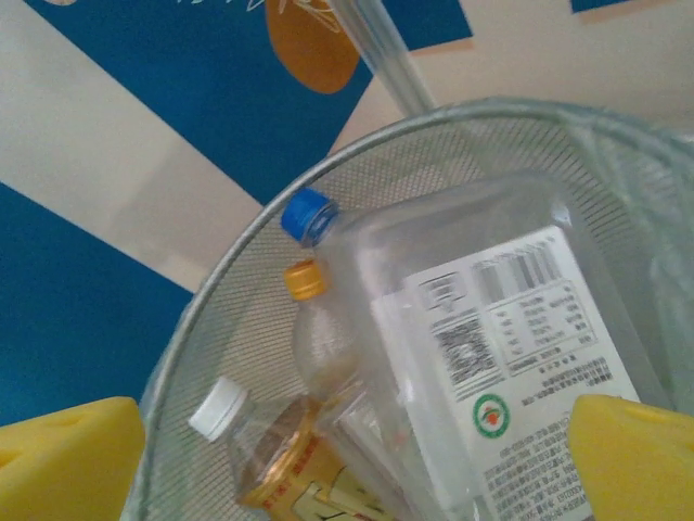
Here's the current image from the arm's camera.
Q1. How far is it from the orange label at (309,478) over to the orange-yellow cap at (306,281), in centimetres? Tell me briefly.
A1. Somewhere around 10.7 cm.

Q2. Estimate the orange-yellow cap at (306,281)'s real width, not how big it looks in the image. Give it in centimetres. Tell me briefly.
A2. Just about 2.4 cm.

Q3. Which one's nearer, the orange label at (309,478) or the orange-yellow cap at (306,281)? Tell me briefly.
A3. The orange label sits closer.

